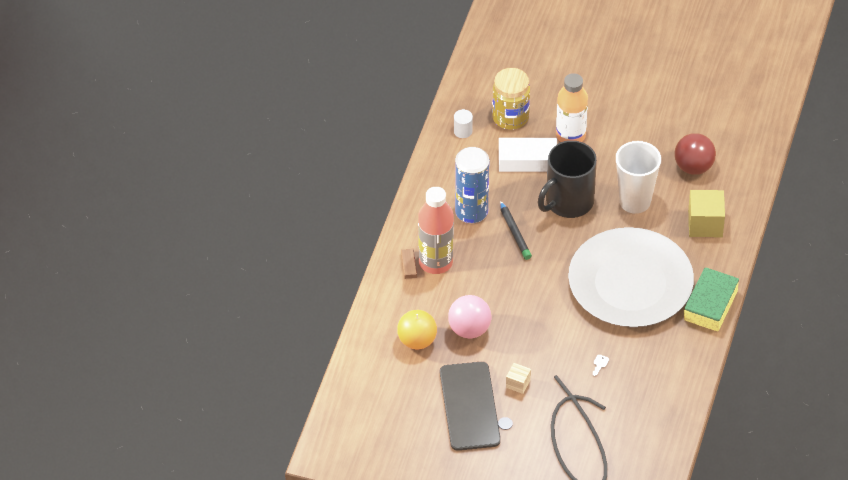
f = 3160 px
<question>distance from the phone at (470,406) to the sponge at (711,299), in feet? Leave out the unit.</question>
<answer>1.4</answer>
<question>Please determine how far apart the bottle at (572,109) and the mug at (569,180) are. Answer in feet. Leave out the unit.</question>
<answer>0.5</answer>
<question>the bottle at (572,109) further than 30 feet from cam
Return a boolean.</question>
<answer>False</answer>
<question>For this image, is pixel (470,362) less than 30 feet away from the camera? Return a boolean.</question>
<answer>True</answer>
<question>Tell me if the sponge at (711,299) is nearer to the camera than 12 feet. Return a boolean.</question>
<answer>False</answer>
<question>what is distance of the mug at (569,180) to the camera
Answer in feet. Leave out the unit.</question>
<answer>16.3</answer>
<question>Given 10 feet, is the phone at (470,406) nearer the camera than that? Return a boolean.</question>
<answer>False</answer>
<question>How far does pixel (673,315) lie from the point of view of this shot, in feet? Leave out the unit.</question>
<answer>16.1</answer>
